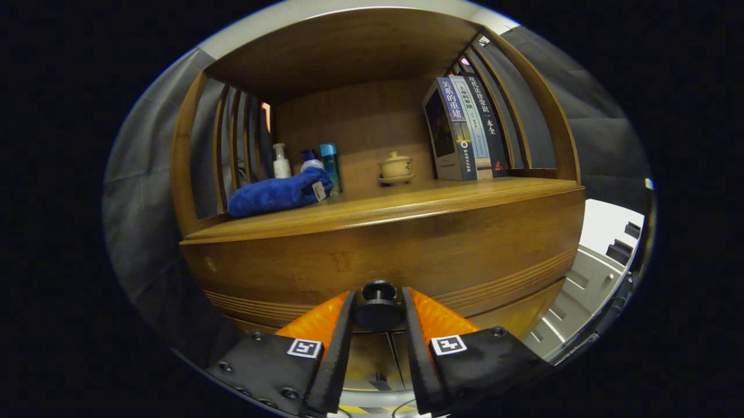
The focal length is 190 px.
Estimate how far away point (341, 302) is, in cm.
12.4
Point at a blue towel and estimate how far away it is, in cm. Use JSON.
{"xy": [275, 195], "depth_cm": 28.7}
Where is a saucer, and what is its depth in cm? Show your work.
Pixel: (388, 180)
Endpoints: (378, 181), (412, 177)
Size in pixels = √((412 − 378)² + (181 − 177)²) = 34 px
Real size ≈ 9.0 cm
Depth = focal length × real size ÷ size in pixels = 190 × 9.0 ÷ 34 = 50.3 cm
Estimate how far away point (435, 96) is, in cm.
34.4
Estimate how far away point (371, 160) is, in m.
0.553
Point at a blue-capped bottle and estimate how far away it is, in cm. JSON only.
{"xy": [329, 155], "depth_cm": 47.9}
